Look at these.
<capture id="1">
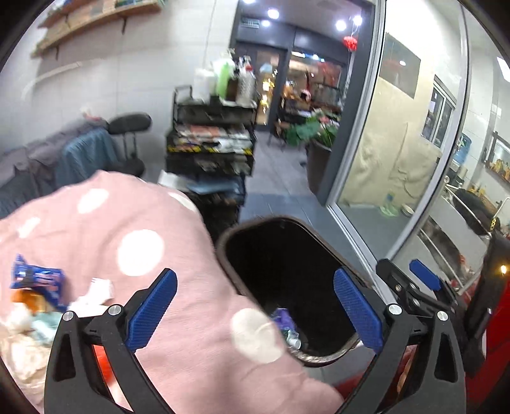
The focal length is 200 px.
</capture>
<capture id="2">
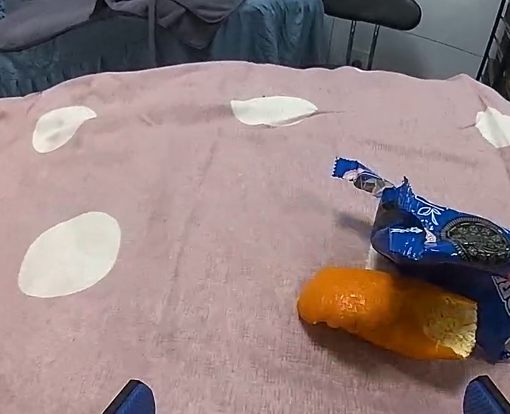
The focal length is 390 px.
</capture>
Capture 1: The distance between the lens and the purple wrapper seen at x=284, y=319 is 47 centimetres.
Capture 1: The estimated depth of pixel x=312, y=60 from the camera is 321 centimetres.
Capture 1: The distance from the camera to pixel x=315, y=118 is 205 centimetres.
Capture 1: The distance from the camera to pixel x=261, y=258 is 48 centimetres.
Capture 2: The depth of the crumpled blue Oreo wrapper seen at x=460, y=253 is 14 centimetres.
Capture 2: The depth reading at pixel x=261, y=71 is 37 centimetres.
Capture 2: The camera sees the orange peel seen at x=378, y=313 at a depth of 14 centimetres.
